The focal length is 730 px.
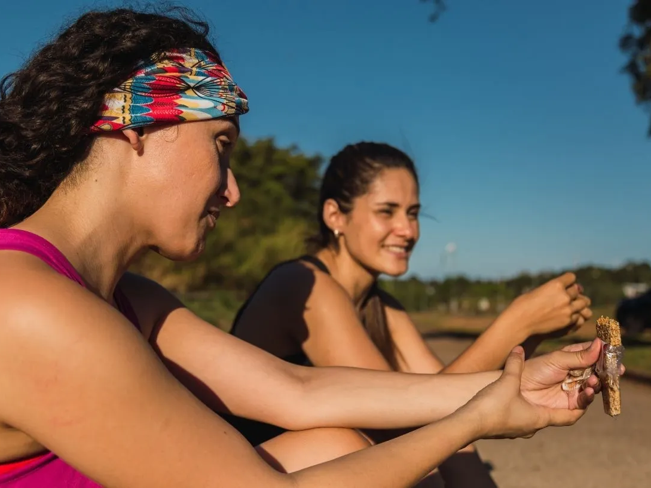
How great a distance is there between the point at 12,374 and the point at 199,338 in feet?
2.99

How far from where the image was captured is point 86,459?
4.35ft

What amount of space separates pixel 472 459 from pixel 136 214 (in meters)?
1.91

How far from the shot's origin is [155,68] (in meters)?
1.72

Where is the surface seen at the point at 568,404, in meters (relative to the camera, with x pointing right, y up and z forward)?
(0.67, -0.44, 2.02)

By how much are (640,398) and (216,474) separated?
27.2ft

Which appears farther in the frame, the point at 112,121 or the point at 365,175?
the point at 365,175

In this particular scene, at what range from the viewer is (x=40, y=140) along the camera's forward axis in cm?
164

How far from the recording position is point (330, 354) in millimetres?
2918

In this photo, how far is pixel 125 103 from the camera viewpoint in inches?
65.1

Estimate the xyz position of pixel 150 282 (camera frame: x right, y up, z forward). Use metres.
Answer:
(-0.54, -0.12, 2.23)

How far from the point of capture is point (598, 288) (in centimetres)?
3170

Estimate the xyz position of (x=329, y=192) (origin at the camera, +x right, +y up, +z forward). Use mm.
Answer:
(19, 277, 3875)

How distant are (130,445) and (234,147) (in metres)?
0.92

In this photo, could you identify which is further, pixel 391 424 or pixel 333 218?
pixel 333 218

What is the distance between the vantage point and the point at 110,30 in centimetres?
173

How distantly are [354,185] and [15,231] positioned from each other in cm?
235

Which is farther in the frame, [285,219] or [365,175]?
[285,219]

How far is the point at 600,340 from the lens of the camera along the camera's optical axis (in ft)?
6.53

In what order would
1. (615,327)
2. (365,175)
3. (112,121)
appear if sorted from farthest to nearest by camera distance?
(365,175)
(615,327)
(112,121)

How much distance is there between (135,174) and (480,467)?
2.03m

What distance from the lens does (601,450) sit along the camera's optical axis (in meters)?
5.76

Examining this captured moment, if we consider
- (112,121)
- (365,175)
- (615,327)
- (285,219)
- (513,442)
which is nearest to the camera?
(112,121)
